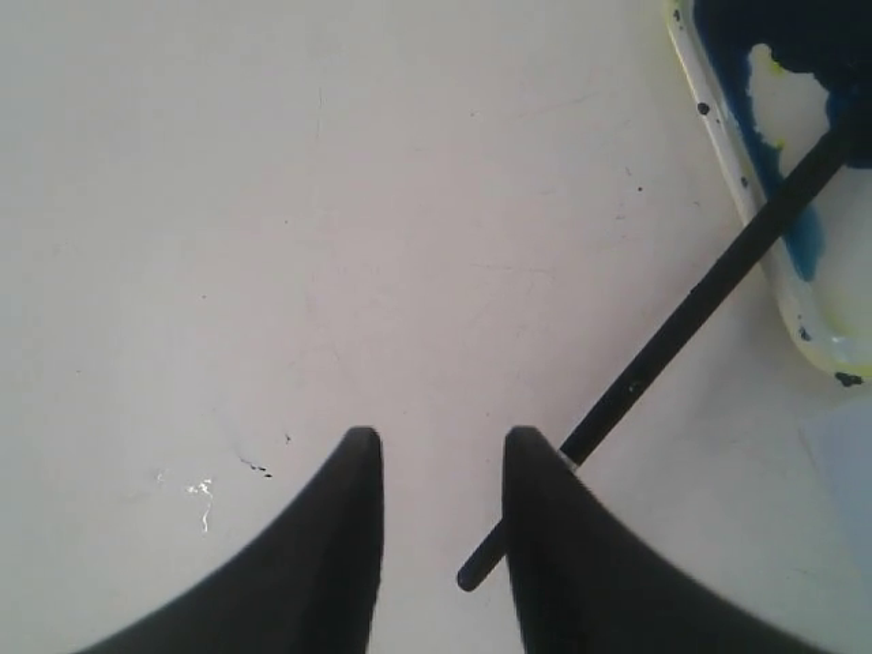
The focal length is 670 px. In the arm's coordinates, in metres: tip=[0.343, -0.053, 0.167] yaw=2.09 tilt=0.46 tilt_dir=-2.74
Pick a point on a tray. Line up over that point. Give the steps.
Tray: pixel (765, 121)
Where the gripper would land: (416, 411)
Error right in the image ≈ 0.145 m
Error up in the image ≈ 0.121 m
Image right, in the arm's axes = (cos(yaw), sin(yaw)) = (cos(2.09), sin(2.09)) = (-0.496, 0.868)
Image up, in the arm's axes = (-sin(yaw), cos(yaw)) = (-0.868, -0.496)
Move = error right × image right + error up × image up = 0.145 × (-0.496, 0.868) + 0.121 × (-0.868, -0.496) = (-0.177, 0.066) m
New position = tip + move = (0.343, -0.053) + (-0.177, 0.066) = (0.166, 0.013) m
Distance to move = √((-0.177)² + 0.066²) = 0.189 m
Lined up already (within 0.02 m)? 0.189 ≥ 0.02, so no
